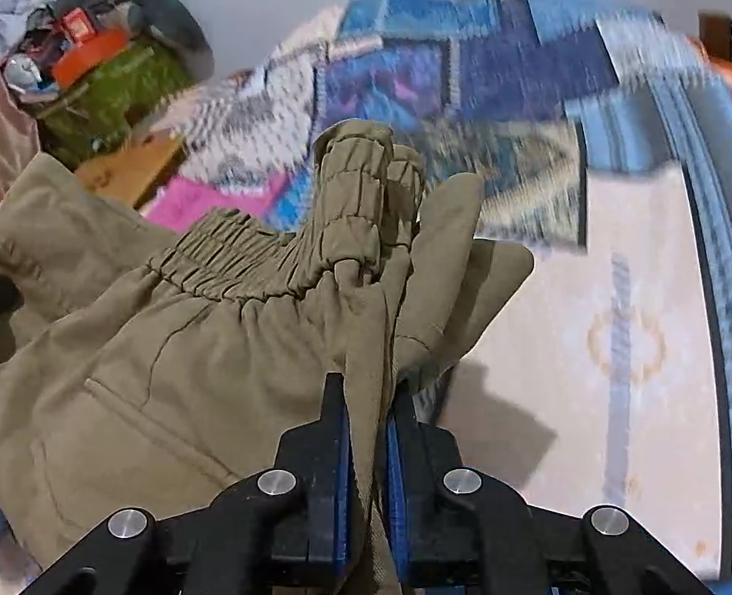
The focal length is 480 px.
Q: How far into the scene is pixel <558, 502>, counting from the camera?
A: About 8.3 inches
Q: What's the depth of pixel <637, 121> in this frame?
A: About 14.4 inches
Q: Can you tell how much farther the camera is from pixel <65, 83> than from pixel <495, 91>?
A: About 28.5 inches
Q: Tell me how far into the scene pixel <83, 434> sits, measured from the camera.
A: About 6.1 inches
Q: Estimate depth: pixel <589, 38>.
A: About 18.2 inches
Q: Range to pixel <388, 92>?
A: About 22.8 inches
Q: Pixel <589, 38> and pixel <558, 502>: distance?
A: About 20.1 inches
